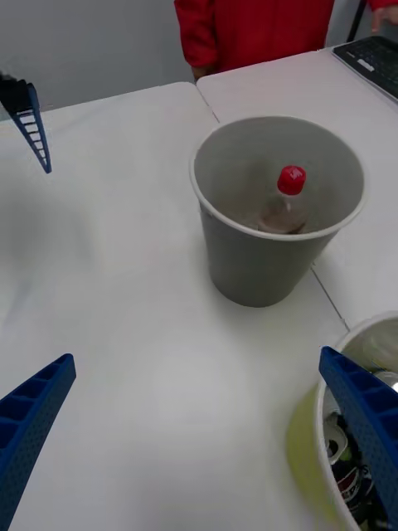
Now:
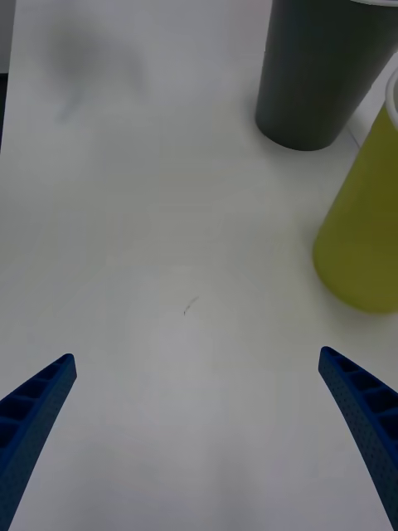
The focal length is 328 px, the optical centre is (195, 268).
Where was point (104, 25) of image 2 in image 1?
[47, 181]
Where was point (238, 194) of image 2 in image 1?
[199, 384]
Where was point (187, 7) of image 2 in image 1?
[129, 138]
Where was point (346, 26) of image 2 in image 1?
[273, 251]
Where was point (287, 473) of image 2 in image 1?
out of view
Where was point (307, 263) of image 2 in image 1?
[280, 465]
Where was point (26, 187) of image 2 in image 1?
out of view
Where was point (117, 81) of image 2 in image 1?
[63, 253]
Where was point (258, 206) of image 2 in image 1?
[221, 395]
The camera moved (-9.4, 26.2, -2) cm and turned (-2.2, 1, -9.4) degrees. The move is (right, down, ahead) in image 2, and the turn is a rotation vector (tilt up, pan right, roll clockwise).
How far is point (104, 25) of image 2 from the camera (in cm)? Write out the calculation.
In image 1: (47, 181)
Lens distortion: too large to triangulate
Estimated depth ≈ 69.0 cm
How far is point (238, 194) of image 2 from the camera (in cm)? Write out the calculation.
In image 1: (199, 384)
Lens distortion: small
Without the rotation = (199, 384) rotated by (2.2, -1, 9.4) degrees = (176, 369)
Parallax in y = 369 - 194 = 175 px
Pixels from centre = 369 - 268 = 101 px
Depth = (focal length · move down - pixels from centre · move ahead) / parallax = (328 · 26.2 - 101 · (-2)) / 175 = (8593.6 - (-202)) / 175 = 8795.6 / 175 = 50.3 cm
